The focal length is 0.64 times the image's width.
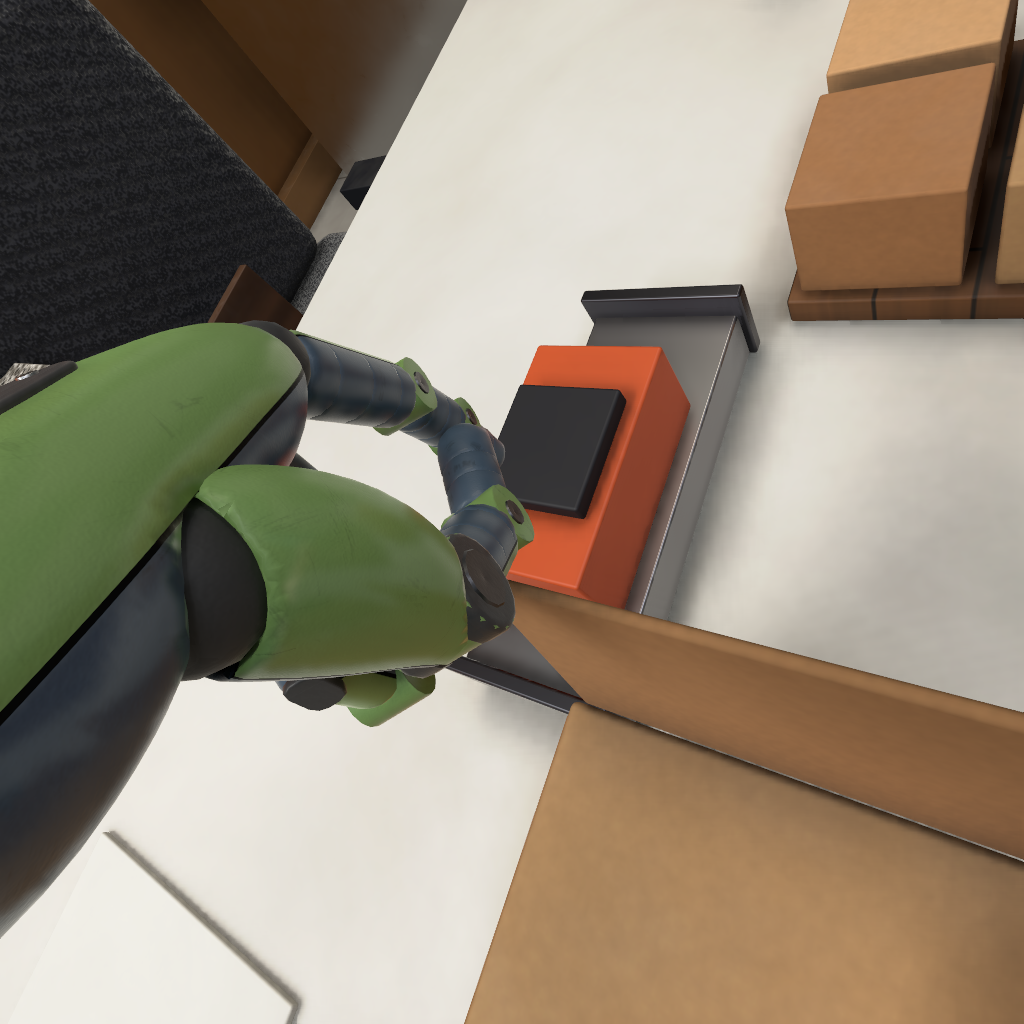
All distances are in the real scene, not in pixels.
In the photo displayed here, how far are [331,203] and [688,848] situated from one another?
8.516 ft

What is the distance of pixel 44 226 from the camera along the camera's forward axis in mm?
806

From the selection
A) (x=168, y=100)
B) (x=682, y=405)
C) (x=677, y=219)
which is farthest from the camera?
(x=168, y=100)

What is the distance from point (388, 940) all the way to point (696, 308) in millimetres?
428

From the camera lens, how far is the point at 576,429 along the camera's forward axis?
347 millimetres

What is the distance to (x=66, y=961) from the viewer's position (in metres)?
0.51

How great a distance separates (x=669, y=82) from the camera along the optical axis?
60.4 centimetres

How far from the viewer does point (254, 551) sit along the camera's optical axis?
0.256ft

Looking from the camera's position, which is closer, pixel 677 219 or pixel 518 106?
pixel 677 219

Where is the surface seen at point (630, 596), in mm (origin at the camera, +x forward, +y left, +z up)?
(373, -66, -47)

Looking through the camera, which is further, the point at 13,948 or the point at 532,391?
the point at 13,948

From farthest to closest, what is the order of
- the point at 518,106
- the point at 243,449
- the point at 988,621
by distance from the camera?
the point at 518,106, the point at 988,621, the point at 243,449

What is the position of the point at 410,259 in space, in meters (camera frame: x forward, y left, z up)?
(0.687, 0.104, 0.258)

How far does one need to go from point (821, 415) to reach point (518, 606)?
0.29 m

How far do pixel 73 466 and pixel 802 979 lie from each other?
0.764ft

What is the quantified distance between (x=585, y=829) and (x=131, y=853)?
457 millimetres

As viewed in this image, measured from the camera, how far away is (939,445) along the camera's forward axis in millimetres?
366

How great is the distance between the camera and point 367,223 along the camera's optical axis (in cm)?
75.8

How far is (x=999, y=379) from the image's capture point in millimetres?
365

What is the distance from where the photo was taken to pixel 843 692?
14.2cm

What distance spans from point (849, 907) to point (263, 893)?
0.40 m

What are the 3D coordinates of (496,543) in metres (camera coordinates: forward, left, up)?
(0.145, 0.003, -0.007)

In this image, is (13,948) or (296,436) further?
(13,948)
